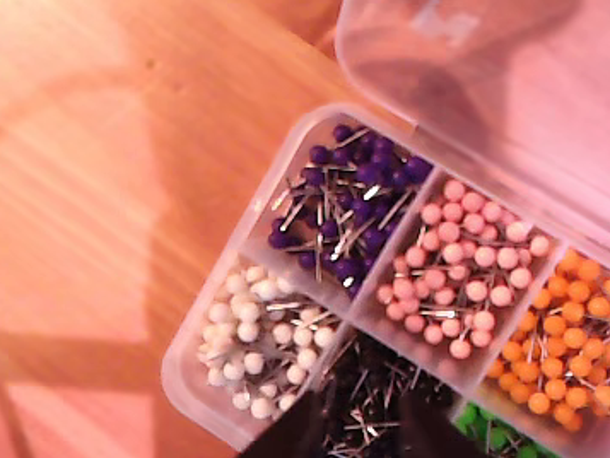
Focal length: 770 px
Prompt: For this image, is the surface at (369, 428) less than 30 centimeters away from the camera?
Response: Yes

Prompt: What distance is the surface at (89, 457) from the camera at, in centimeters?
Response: I'd say 16.9 centimeters.

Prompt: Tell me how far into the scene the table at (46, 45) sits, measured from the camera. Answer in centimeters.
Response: About 16.7 centimeters.

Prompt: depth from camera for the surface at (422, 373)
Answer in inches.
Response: It's 5.5 inches away.

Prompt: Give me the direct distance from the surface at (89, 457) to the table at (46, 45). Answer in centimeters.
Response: They're about 8.8 centimeters apart.

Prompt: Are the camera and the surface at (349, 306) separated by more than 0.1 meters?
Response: Yes

